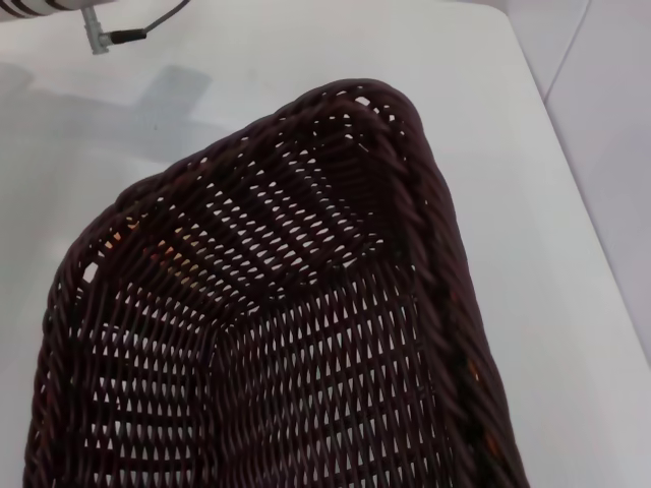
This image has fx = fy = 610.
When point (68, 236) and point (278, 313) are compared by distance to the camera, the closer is point (278, 313).
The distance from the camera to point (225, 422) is 36.5 cm.
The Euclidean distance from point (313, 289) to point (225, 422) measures 9.5 cm.
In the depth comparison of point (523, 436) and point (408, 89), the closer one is point (523, 436).
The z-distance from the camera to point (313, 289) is 38.6 cm.
